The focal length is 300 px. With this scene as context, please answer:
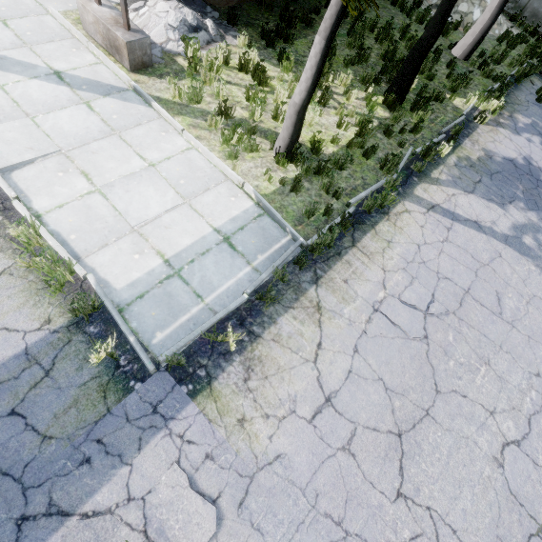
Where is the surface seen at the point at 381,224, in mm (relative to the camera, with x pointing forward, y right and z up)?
(6213, 2244, 945)

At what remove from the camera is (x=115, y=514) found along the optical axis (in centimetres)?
316

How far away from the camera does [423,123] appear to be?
8558 mm

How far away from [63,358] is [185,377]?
4.90ft

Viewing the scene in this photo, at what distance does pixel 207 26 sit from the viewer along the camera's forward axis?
7.93 metres

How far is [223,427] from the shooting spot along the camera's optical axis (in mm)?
3787

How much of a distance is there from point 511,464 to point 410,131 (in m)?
7.44

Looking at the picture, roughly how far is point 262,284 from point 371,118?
5.38 meters

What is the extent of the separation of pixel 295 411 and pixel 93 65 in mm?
7833

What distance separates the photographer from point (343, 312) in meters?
5.00

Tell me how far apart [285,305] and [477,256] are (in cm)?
450

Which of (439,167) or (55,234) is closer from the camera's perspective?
(55,234)

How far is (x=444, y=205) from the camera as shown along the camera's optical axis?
7008 mm

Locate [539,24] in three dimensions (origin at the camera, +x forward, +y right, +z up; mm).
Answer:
(15350, 13352, 12255)

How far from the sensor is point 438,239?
6.40 meters

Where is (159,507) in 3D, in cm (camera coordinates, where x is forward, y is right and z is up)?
(327, -121, -256)

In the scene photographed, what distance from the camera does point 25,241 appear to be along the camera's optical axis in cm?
431

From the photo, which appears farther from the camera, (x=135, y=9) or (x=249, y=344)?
(x=135, y=9)

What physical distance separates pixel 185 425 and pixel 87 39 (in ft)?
26.3

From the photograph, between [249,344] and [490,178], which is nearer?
[249,344]

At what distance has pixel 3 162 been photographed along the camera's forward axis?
474 centimetres

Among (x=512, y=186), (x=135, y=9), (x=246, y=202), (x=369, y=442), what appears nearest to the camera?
(x=369, y=442)

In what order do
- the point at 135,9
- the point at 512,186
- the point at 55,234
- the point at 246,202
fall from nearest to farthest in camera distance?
the point at 55,234, the point at 246,202, the point at 135,9, the point at 512,186
